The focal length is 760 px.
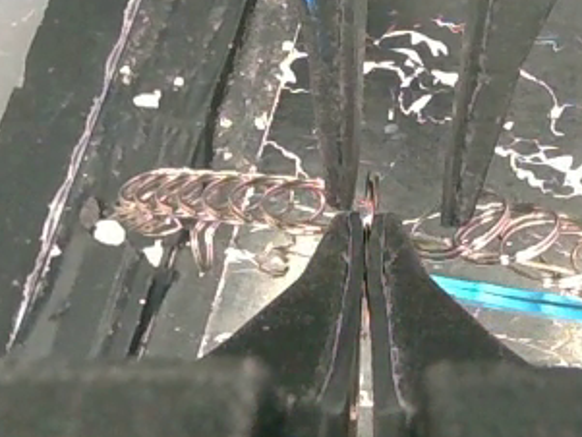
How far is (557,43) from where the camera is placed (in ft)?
1.265

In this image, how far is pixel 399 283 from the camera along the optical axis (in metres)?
0.107

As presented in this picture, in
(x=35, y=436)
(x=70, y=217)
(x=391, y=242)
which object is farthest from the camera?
(x=70, y=217)

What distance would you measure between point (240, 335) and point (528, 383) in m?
0.060

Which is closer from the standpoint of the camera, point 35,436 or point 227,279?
point 35,436

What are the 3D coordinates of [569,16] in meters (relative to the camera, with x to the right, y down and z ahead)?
(0.150, -0.108, 0.387)

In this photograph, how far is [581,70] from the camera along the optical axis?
14.98 inches

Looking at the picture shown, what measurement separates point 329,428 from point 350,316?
0.167ft

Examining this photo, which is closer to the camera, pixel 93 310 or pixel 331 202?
pixel 331 202

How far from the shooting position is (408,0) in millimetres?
409

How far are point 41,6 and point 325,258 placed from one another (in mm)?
399

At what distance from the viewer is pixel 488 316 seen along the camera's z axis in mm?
370

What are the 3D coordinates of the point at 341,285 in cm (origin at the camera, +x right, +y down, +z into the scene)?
(0.7, 0.9, 10.7)

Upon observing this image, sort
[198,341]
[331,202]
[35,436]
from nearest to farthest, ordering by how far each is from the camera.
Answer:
1. [35,436]
2. [331,202]
3. [198,341]

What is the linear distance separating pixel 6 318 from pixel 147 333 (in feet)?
0.256

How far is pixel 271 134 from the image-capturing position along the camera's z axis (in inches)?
16.33

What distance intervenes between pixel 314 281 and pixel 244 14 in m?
0.351

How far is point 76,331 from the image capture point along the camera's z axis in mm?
419

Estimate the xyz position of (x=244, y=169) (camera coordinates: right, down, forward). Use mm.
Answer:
(-25, -27, 416)

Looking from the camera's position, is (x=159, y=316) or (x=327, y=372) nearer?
(x=327, y=372)

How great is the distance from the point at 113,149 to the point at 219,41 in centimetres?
8.5

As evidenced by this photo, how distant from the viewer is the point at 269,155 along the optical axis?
1.353ft

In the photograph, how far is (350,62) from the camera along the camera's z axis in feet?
0.439
